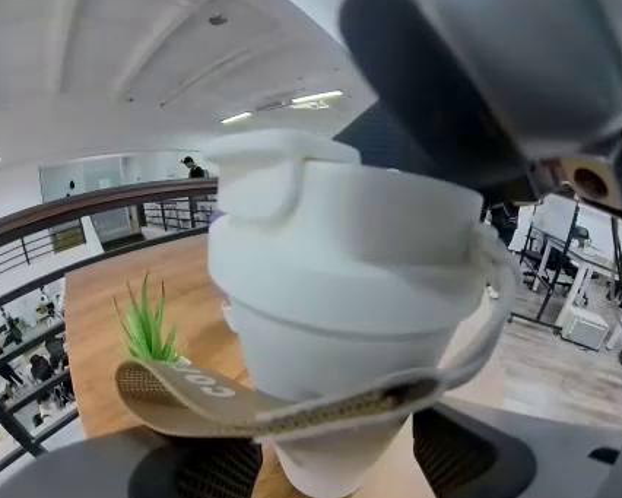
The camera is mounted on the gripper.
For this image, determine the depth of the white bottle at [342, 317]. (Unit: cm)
3.6
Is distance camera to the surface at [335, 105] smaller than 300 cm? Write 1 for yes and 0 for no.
0
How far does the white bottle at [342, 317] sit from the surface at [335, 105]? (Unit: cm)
541.0
